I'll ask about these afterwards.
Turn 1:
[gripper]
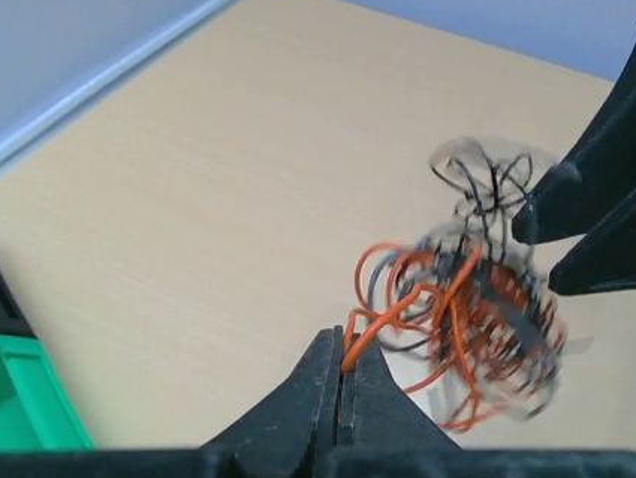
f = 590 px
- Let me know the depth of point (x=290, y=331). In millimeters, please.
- It's roughly 430mm from the lens.
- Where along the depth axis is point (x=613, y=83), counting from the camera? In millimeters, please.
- About 655mm.
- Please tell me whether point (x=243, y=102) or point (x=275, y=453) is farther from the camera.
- Point (x=243, y=102) is the more distant one.
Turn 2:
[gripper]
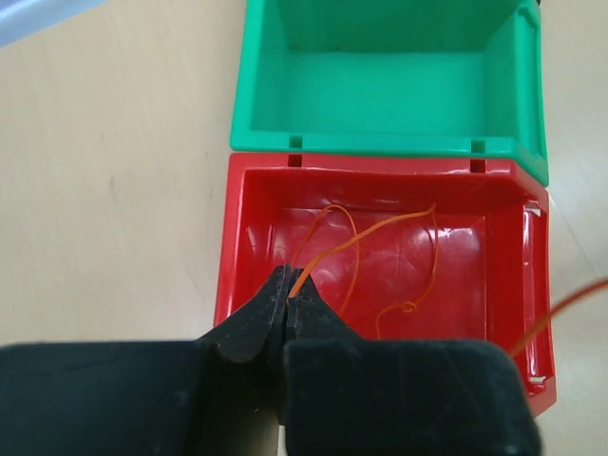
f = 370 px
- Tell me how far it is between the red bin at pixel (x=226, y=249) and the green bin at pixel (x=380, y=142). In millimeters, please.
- Around 93mm, point to point.
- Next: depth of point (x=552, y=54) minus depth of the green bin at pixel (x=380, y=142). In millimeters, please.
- 80mm.
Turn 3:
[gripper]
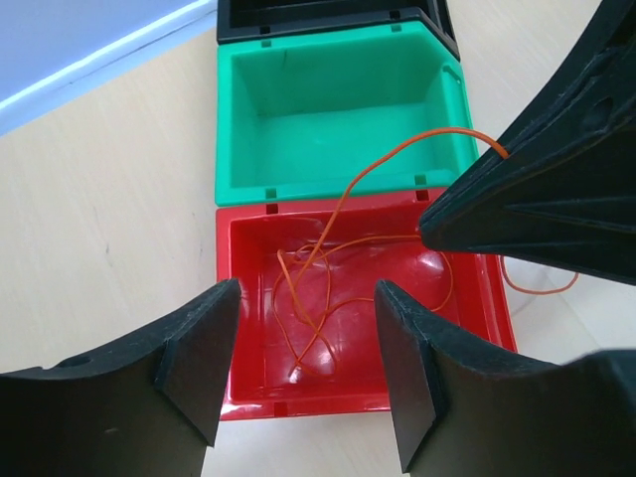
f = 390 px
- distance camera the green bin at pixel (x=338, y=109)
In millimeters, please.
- About 330mm.
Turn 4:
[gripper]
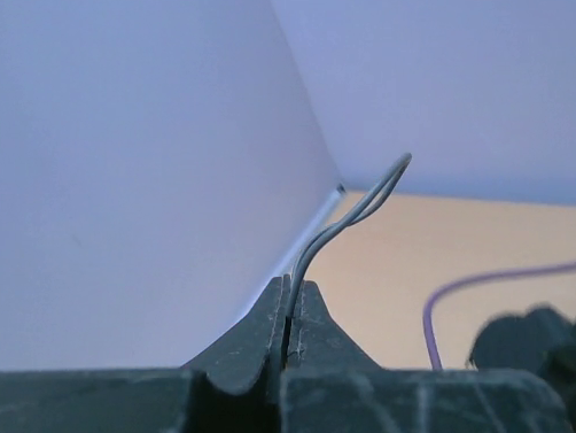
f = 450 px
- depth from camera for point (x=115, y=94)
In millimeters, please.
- Maybe 624mm.
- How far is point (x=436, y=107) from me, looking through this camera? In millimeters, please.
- I'd estimate 791mm.
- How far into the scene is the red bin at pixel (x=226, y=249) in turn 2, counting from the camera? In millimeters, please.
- Its depth is about 184mm.
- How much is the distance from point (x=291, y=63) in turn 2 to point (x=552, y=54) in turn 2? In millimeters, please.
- Estimated: 188mm.
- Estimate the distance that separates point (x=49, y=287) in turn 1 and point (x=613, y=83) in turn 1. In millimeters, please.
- roughly 615mm
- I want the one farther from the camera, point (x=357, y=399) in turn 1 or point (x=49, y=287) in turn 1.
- My answer is point (x=49, y=287) in turn 1.
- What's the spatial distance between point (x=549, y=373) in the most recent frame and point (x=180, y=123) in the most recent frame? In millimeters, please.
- 595mm or so.
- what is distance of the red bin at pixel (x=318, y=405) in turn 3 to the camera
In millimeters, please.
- Roughly 200mm from the viewpoint.
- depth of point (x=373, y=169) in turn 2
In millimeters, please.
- Maybe 183mm.
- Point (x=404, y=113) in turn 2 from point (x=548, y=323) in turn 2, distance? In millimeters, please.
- Roughly 162mm in a straight line.
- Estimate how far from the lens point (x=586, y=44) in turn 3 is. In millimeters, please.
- The camera is 106mm from point (x=586, y=44) in turn 3.
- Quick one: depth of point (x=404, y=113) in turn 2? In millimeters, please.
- 265mm or so.
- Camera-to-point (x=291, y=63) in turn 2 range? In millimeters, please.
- Approximately 276mm.
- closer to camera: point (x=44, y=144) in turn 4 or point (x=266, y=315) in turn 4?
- point (x=266, y=315) in turn 4
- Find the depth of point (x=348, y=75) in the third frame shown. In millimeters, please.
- 292mm from the camera.
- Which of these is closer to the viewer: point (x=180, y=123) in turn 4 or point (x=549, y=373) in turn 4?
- Point (x=549, y=373) in turn 4 is closest.
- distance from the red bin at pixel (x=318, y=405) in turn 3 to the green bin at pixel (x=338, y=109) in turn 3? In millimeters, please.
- 237mm or so.
